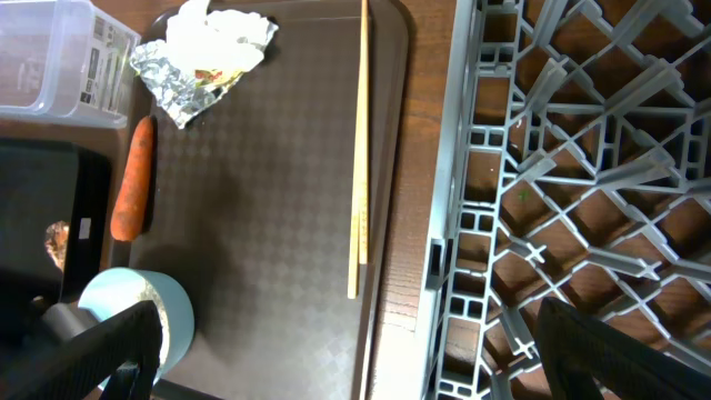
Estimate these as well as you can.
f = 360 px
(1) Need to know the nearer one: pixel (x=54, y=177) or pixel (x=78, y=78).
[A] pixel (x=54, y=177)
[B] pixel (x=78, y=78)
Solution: B
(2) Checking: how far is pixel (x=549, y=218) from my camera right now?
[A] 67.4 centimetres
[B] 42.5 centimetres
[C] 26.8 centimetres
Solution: C
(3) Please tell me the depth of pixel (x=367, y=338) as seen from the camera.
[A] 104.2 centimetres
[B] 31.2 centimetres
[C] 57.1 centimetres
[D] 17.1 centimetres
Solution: B
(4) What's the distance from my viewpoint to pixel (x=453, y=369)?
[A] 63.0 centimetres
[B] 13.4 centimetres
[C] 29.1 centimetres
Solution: C
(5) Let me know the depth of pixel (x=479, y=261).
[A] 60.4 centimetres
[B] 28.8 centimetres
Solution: B
